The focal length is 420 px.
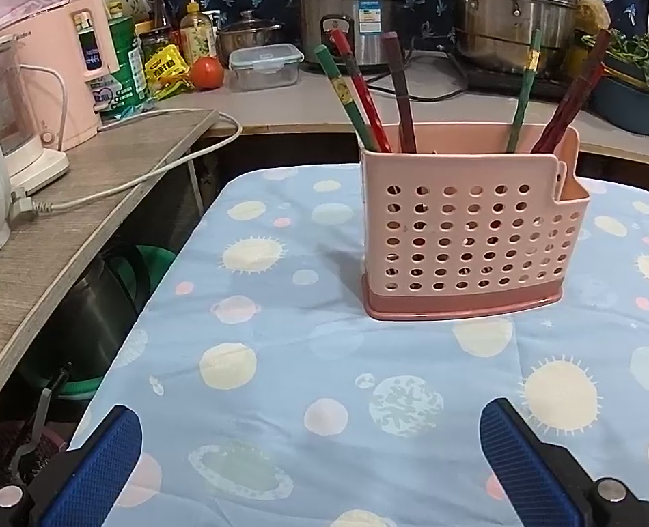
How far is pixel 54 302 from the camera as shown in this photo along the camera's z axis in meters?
0.30

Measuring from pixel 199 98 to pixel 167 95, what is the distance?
3.70 inches

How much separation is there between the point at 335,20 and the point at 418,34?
403 millimetres

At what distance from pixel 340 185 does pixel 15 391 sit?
56.4cm

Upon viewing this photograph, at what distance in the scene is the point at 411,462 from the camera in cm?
24.1

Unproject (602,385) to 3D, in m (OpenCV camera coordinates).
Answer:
(0.217, 0.091, 0.263)

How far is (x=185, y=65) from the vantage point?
33.95 inches

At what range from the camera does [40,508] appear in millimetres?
56

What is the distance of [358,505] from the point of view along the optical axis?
8.68 inches

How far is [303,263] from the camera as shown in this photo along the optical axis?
1.337ft

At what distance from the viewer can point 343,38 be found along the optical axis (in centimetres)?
27.1

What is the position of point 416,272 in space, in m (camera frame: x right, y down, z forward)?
(0.071, 0.007, 0.319)

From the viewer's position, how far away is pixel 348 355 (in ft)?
1.03

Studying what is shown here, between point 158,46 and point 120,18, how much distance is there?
0.698ft

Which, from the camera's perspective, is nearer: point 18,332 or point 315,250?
point 18,332

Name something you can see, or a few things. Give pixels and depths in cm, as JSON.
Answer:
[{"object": "pink perforated utensil holder", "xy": [471, 229], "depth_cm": 28.9}, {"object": "blue planet-print tablecloth", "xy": [375, 454], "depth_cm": 24.8}, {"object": "rice cooker", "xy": [351, 13], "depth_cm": 75.6}]

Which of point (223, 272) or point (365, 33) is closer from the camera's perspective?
point (223, 272)

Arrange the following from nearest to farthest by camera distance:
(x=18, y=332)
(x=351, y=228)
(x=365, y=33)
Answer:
(x=18, y=332) → (x=351, y=228) → (x=365, y=33)
